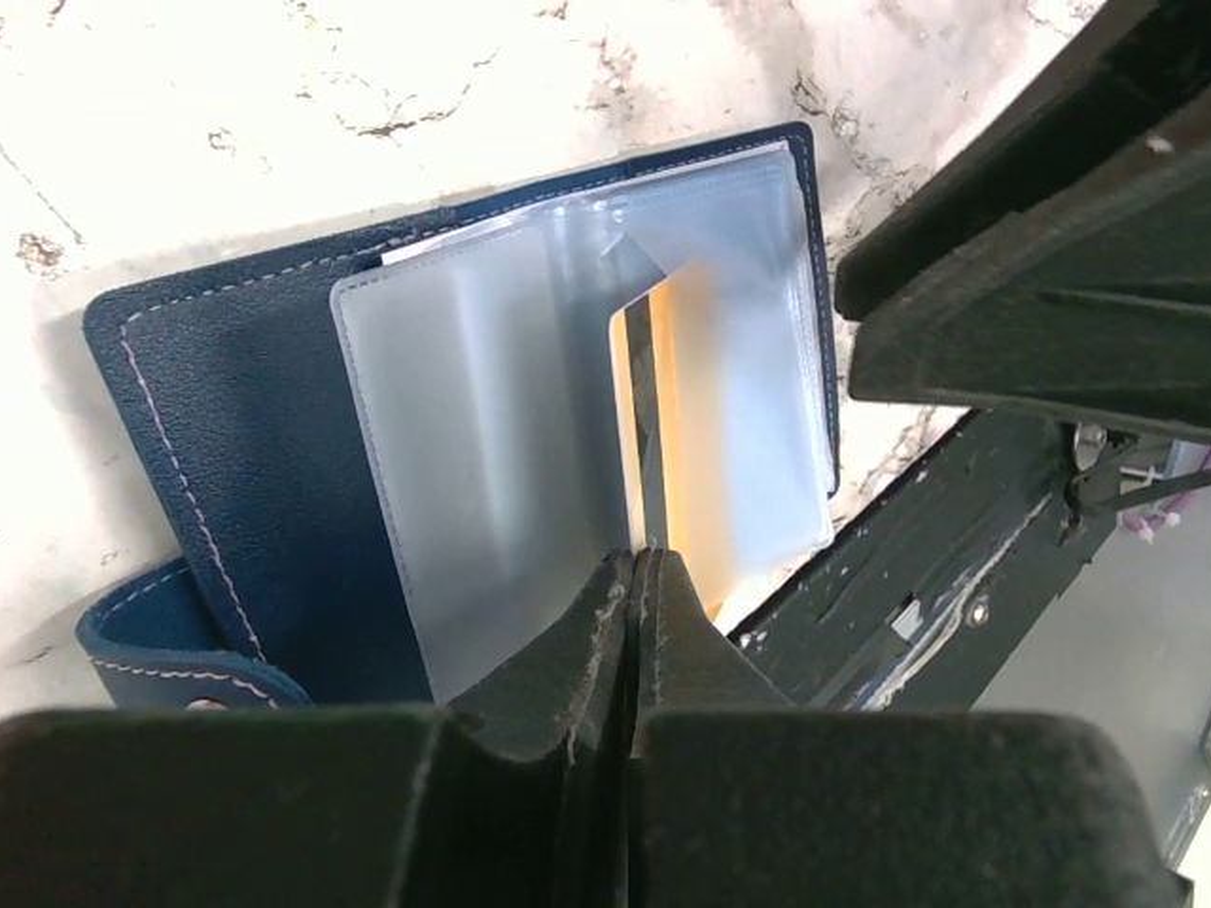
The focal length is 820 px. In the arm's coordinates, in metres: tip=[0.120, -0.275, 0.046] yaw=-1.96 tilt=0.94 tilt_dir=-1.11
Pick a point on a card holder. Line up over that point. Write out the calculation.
Card holder: pixel (265, 623)
Where the gripper would land: (570, 538)
Offset right in the picture ≈ -0.057 m
Offset up in the picture ≈ -0.004 m
Picture right, in the arm's axes = (cos(yaw), sin(yaw)) = (cos(-1.96), sin(-1.96)) = (-0.379, -0.925)
Picture up, in the arm's axes = (-sin(yaw), cos(yaw)) = (0.925, -0.379)
Move = offset right × picture right + offset up × picture up = -0.057 × (-0.379, -0.925) + (-0.004) × (0.925, -0.379) = (0.018, 0.054) m
Goal = tip + move = (0.120, -0.275) + (0.018, 0.054) = (0.138, -0.221) m
Distance to move = √(0.018² + 0.054²) = 0.057 m
Lined up before moving (within 0.02 m)? 0.057 ≥ 0.02, so no
